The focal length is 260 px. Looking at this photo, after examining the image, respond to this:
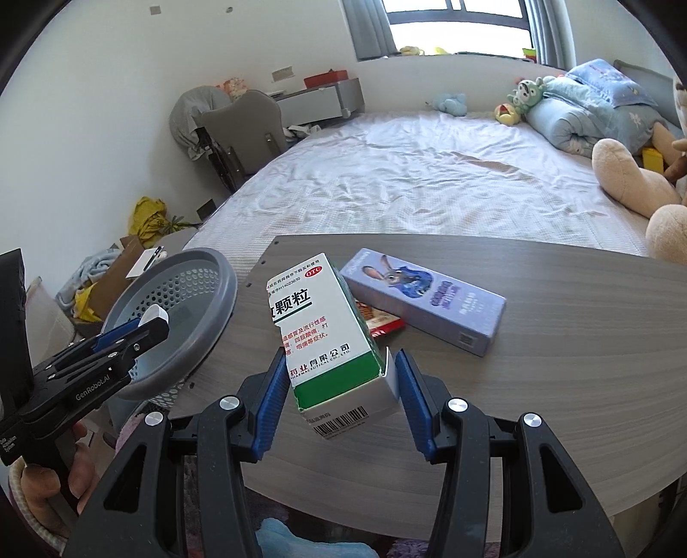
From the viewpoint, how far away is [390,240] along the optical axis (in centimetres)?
31.9

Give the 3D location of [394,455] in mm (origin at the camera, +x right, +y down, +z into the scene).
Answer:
(36, 119, 156)

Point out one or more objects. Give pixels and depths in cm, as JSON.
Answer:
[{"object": "purple cartoon box", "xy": [424, 307], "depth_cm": 20.2}]

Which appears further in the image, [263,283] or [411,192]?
[411,192]

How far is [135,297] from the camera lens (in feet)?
1.188

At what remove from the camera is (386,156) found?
79.7 centimetres

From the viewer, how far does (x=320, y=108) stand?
1.171 meters

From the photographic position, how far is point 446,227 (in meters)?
0.462

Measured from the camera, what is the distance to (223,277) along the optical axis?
0.308m

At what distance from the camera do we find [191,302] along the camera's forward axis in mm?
443

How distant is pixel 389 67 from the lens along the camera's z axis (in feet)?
3.953

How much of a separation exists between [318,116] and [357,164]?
0.708 m

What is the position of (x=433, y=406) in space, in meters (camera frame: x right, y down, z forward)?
(0.028, 0.038, 0.074)

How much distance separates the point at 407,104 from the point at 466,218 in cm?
136.6

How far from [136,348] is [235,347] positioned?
0.408 feet

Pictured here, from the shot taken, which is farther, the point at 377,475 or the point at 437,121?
the point at 437,121

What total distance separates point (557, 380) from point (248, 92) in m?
1.391

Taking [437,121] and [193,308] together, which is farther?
[437,121]
